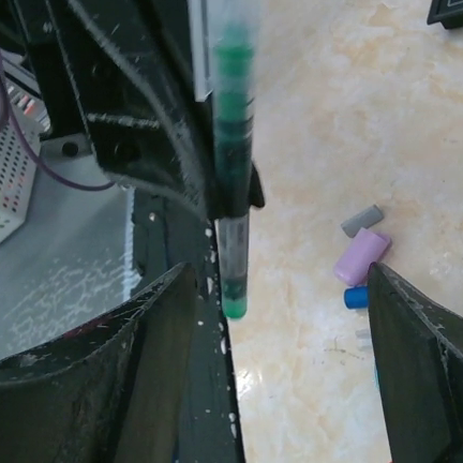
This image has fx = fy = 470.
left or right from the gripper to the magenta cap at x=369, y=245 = right
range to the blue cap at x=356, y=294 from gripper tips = 6.9 in
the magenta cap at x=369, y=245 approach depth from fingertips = 4.2 in
